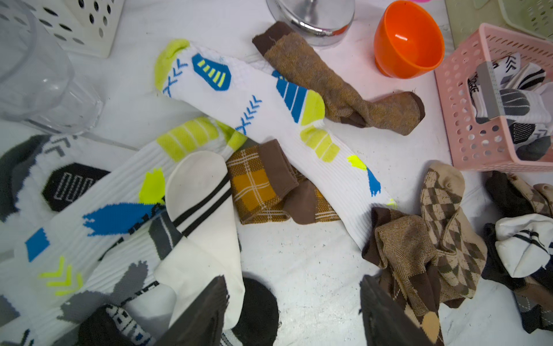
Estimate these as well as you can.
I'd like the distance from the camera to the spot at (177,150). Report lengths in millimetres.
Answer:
The camera is 191 millimetres from the spot at (177,150).
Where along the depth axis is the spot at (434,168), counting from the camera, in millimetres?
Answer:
Approximately 309 millimetres.
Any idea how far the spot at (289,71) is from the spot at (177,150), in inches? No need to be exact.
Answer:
The distance is about 6 inches.
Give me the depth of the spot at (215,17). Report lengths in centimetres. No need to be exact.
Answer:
27 centimetres or so.
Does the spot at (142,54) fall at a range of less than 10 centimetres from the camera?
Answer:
No
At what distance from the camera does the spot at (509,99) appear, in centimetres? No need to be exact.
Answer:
Looks like 32 centimetres.
